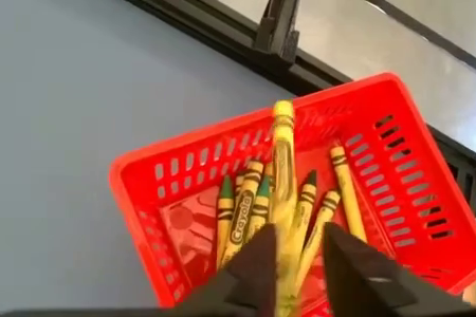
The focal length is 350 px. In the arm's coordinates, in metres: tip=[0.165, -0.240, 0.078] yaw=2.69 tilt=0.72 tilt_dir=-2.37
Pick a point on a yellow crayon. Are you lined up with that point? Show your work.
Yellow crayon: pixel (346, 186)
Going straight down, the gripper lands at: (238, 265)
Gap right in the picture ≈ 0.064 m
Gap up in the picture ≈ 0.049 m
Picture right, in the arm's axes = (cos(yaw), sin(yaw)) = (cos(2.69), sin(2.69)) = (-0.900, 0.436)
Picture up, in the arm's axes = (-sin(yaw), cos(yaw)) = (-0.436, -0.900)
Move = gap right × picture right + gap up × picture up = 0.064 × (-0.900, 0.436) + 0.049 × (-0.436, -0.900) = (-0.079, -0.016) m
New position = tip + move = (0.165, -0.240) + (-0.079, -0.016) = (0.086, -0.256) m
Length of the move = √((-0.079)² + (-0.016)²) = 0.081 m
Lined up (within 0.02 m)? 0.081 ≥ 0.02, so no
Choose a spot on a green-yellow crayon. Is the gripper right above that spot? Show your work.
Green-yellow crayon: pixel (226, 198)
Going straight down, the gripper lands at: (238, 265)
Gap right in the picture ≈ -0.011 m
Gap up in the picture ≈ 0.034 m
Picture right, in the arm's axes = (cos(yaw), sin(yaw)) = (cos(2.69), sin(2.69)) = (-0.900, 0.436)
Picture up, in the arm's axes = (-sin(yaw), cos(yaw)) = (-0.436, -0.900)
Move = gap right × picture right + gap up × picture up = -0.011 × (-0.900, 0.436) + 0.034 × (-0.436, -0.900) = (-0.005, -0.035) m
New position = tip + move = (0.165, -0.240) + (-0.005, -0.035) = (0.160, -0.275) m
Length of the move = √((-0.005)² + (-0.035)²) = 0.035 m
Lined up (within 0.02 m)? 0.035 ≥ 0.02, so no
